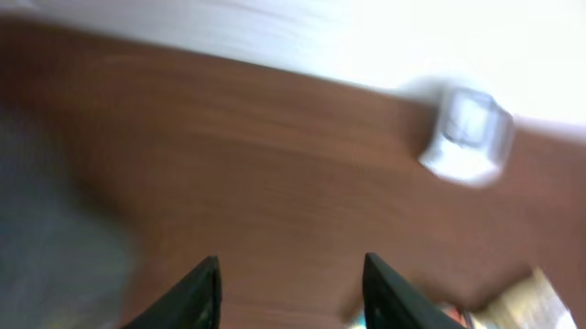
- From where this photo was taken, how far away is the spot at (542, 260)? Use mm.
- 483 mm
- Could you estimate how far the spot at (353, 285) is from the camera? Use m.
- 0.439 m
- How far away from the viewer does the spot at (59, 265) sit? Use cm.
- 37.4 cm
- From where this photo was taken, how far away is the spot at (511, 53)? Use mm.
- 428 mm
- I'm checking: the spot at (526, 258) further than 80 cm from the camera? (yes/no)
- no
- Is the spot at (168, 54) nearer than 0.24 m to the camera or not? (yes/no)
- no
